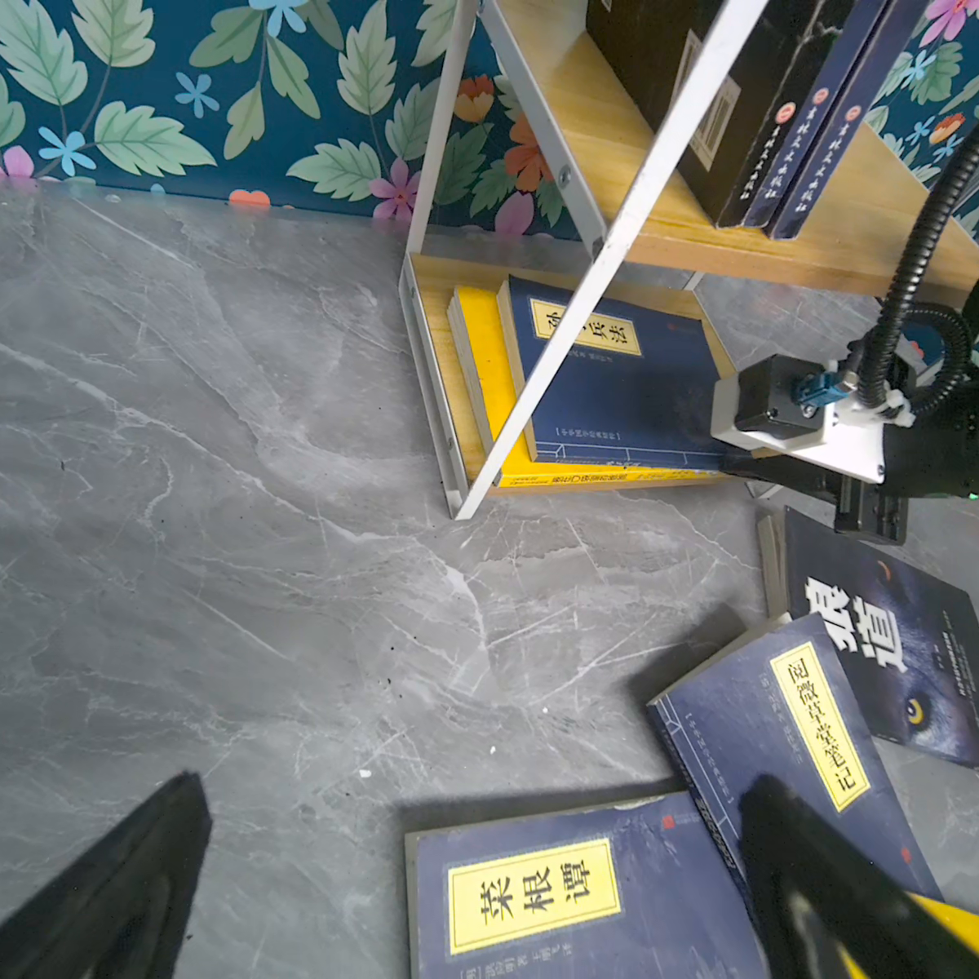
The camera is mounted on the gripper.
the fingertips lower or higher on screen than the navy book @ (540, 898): higher
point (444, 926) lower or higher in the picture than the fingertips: lower
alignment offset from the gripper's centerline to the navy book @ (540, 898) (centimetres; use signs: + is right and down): [3, 19]
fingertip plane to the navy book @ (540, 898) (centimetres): 9
